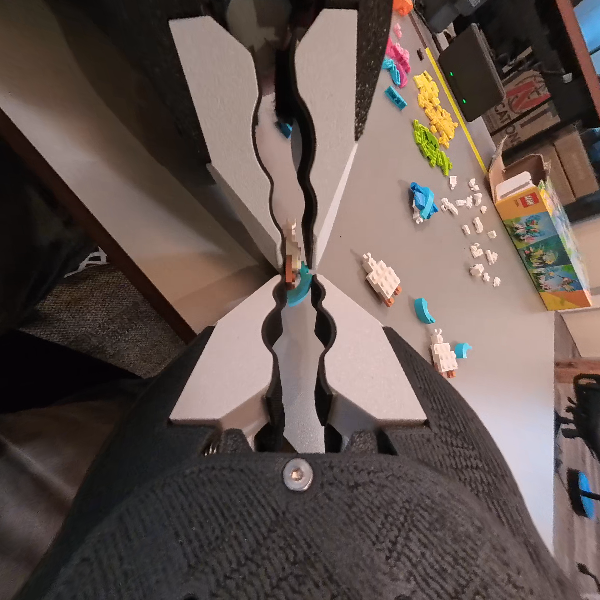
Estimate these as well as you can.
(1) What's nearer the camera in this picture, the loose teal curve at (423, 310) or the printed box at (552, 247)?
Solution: The loose teal curve
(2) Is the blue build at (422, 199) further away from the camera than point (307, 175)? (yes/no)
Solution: Yes
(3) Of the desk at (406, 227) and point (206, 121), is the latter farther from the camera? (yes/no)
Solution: No
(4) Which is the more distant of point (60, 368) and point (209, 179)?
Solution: Point (60, 368)
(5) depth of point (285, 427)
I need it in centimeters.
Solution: 13.7 cm
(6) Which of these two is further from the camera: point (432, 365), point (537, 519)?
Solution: Point (537, 519)
